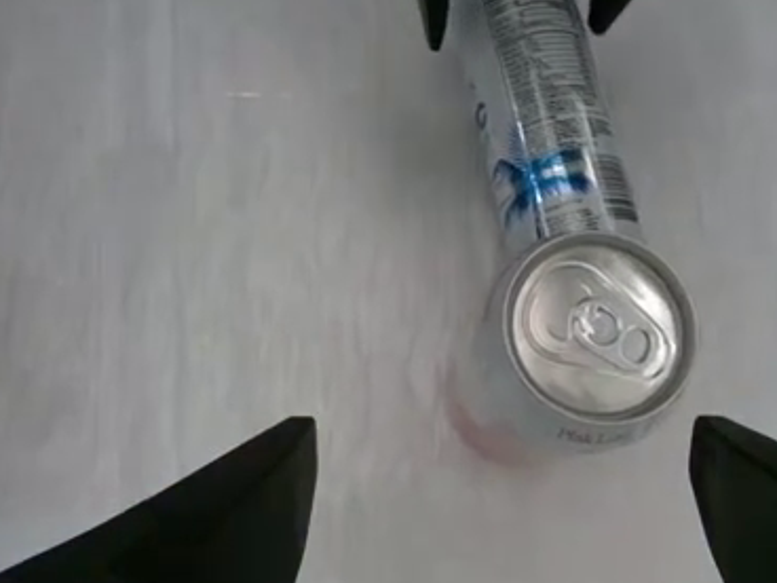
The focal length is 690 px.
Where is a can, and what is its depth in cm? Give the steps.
Pixel: (516, 24)
Opposite edges: (475, 114), (595, 81)
Span in pixels = sqrt((595 - 475)^2 + (114 - 81)^2) = 124 px
Actual span: about 5.2 cm
Depth = focal length * actual span / span in pixels = 690 * 5.2 / 124 = 28.9 cm
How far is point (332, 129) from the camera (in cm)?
32.9
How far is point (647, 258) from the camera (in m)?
0.194
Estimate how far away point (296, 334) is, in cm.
30.4
